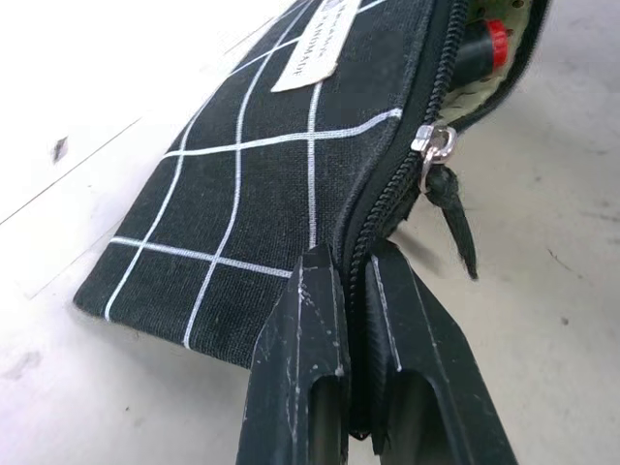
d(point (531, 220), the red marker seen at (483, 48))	2.9 in.
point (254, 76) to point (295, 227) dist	3.2 in.
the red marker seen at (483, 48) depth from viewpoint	4.6 in.
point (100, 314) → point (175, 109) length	4.6 in.
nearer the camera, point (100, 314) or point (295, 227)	Point (295, 227).
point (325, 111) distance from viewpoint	4.7 in.
